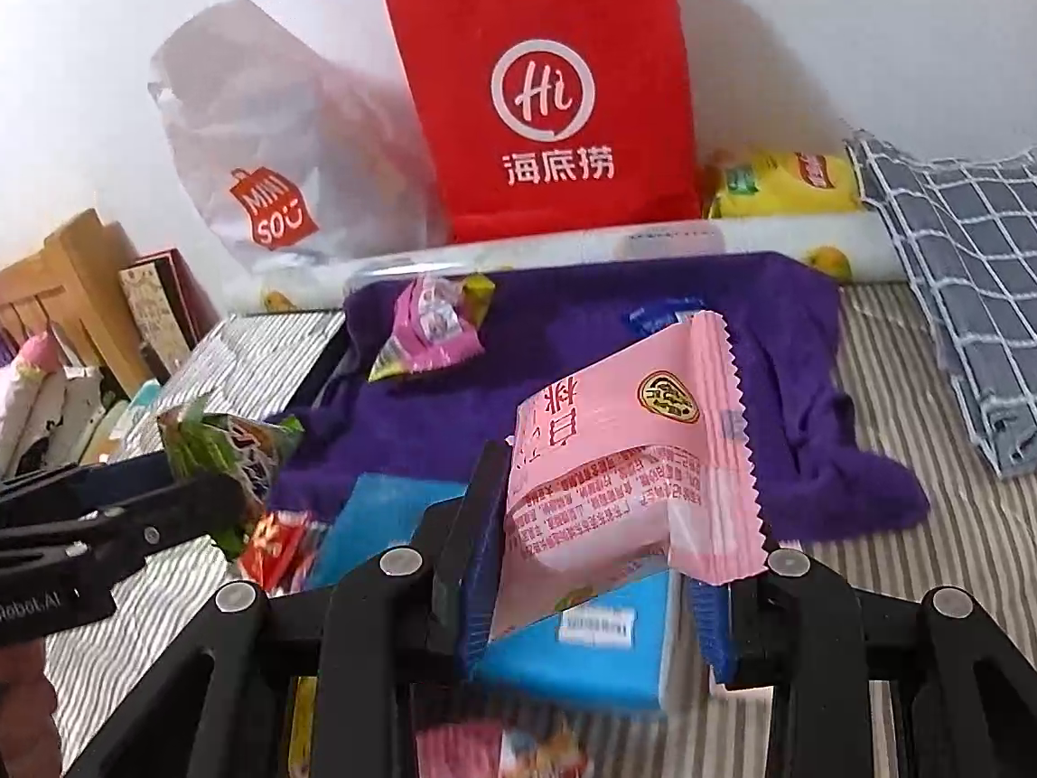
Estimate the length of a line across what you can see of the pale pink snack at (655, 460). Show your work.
True span ≈ 4.2 cm
Edges: (507, 496), (745, 439)
Span in the image = √((745 - 507)² + (496 - 439)²) = 245 px
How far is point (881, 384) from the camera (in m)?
0.318
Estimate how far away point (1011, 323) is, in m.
0.286
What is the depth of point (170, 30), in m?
0.503
